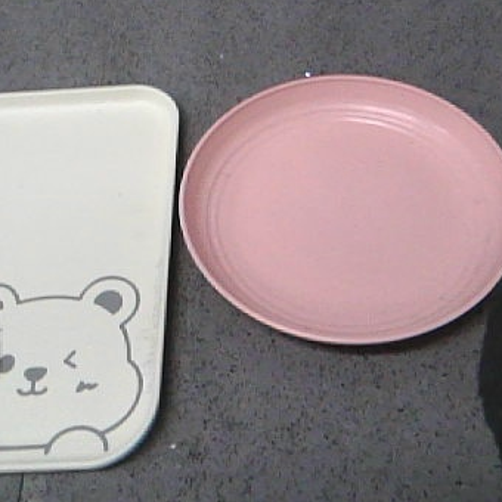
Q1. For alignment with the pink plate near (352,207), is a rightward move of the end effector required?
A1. Yes

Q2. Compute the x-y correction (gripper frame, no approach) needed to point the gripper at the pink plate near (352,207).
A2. Right 68mm, down 127mm

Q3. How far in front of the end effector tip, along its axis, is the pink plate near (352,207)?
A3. About 309mm

